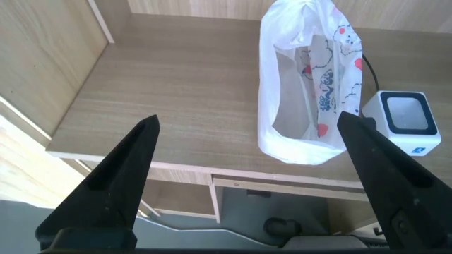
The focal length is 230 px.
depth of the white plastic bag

542mm

